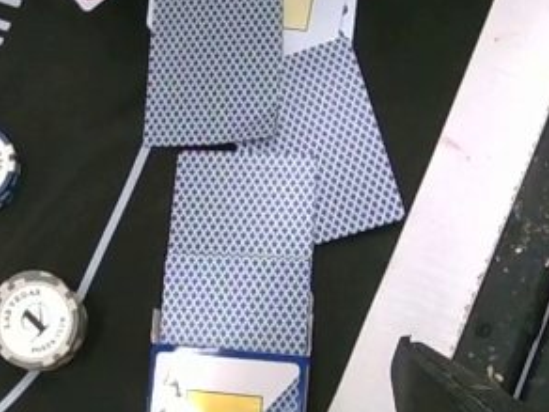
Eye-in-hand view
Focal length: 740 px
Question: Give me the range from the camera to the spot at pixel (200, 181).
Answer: 333 mm.

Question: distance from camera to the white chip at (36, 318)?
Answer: 305 mm.

